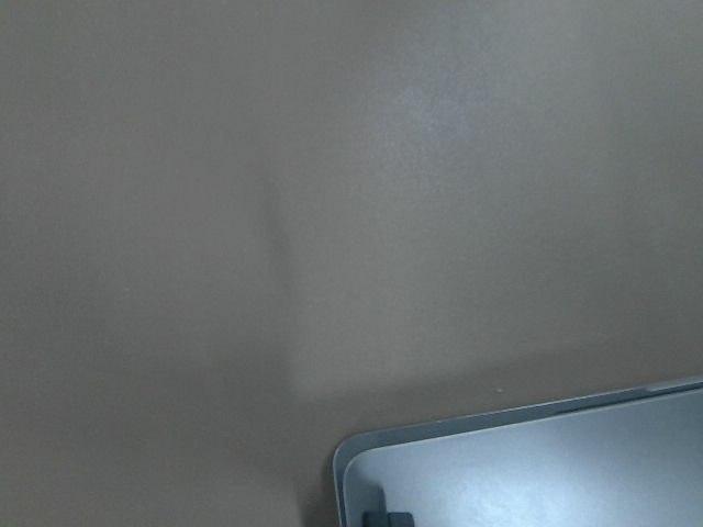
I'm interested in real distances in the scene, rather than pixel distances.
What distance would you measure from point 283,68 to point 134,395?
142 mm

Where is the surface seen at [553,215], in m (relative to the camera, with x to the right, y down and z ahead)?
(0.088, -0.022, 0.224)

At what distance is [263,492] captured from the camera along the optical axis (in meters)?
0.185

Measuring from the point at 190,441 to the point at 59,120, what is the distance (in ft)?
0.430

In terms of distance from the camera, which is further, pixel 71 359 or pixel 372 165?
pixel 372 165

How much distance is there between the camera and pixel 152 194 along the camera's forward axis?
19.6 centimetres

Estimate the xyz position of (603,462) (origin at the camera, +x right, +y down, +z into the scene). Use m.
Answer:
(0.098, 0.077, 0.199)

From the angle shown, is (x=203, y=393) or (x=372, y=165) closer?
(x=203, y=393)

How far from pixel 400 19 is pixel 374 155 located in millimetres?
66

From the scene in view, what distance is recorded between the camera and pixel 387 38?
22.4 cm

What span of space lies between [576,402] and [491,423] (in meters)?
0.037

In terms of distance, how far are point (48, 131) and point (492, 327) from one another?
0.190m

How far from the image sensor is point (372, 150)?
214 mm

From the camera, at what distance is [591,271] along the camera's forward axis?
0.730ft

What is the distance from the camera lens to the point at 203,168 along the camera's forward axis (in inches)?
7.91

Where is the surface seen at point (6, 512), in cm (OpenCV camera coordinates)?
(-11.6, 8.3, 17.0)

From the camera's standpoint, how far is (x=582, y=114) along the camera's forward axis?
9.27 inches

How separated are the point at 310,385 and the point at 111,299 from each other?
3.15 inches

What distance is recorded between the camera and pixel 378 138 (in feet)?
0.708

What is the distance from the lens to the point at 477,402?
0.667 feet
